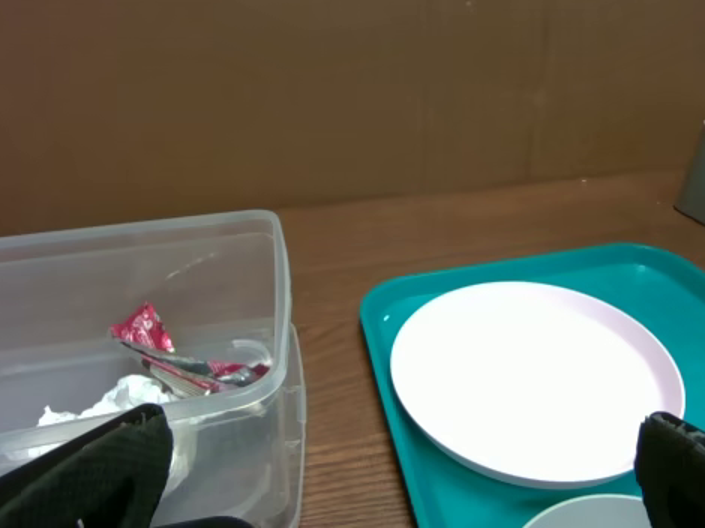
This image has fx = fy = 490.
(1) How much do the fingers need to go left or right to get in line with the plate at 533,375 (centimeters)? Answer in a sentence.
Solution: That's 8.8 centimetres to the right.
(2) Would the gripper still be short of the plate at 533,375 after advancing 30 centimetres in the direction it points? Write 1 for yes and 0 for no.
Solution: 0
